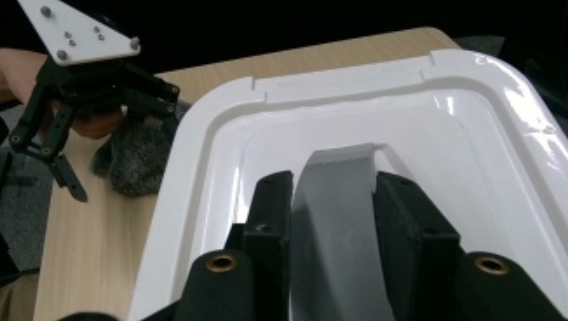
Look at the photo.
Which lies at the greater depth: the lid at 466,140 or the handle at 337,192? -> lid
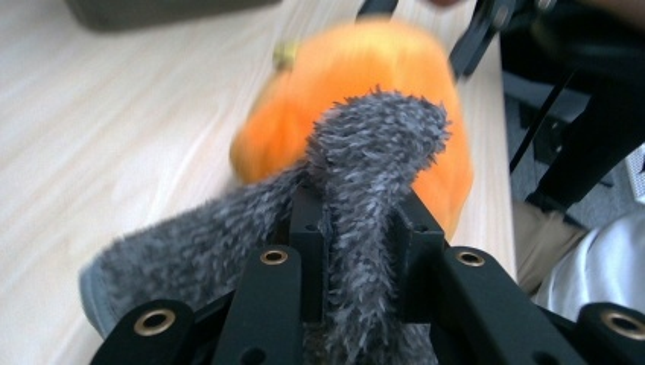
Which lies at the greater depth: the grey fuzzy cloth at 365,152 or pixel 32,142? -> pixel 32,142
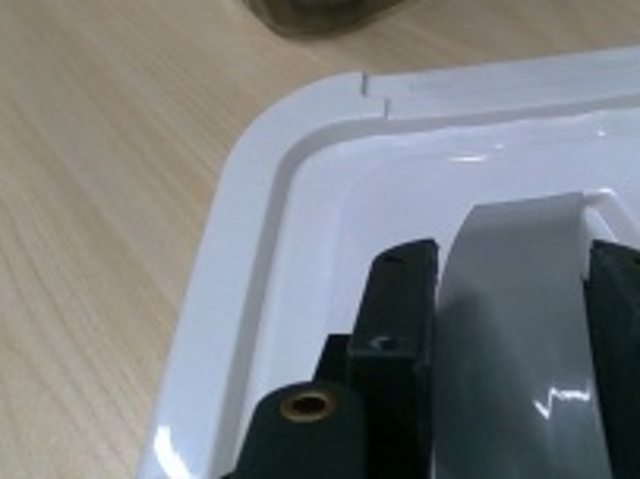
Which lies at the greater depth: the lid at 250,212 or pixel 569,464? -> lid at 250,212
